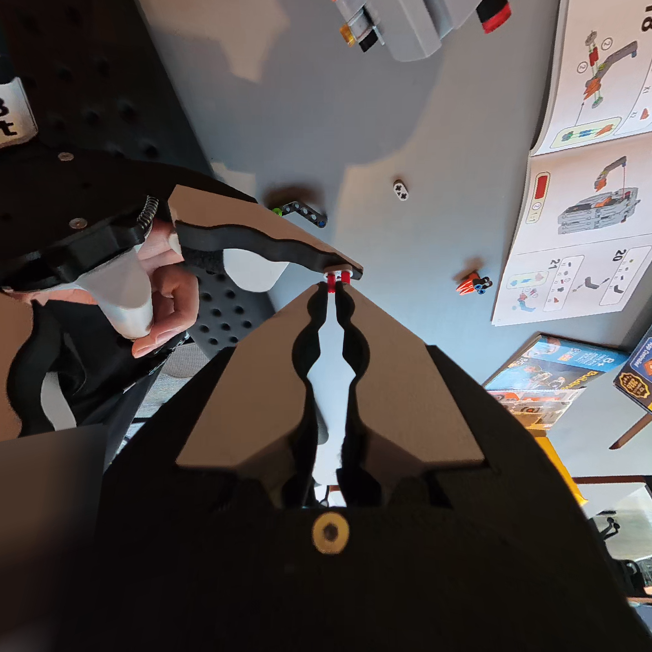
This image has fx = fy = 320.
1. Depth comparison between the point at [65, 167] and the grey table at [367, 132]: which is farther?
The farther one is the grey table at [367, 132].
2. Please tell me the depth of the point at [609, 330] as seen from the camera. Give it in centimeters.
It's 34.3 centimeters away.
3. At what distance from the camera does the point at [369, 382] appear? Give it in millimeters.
I'd say 83 millimeters.
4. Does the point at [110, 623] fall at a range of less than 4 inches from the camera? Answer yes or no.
Yes.
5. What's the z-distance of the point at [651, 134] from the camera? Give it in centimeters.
19.6 centimeters, roughly.
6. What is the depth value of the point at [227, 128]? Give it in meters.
Estimated at 0.212 meters.
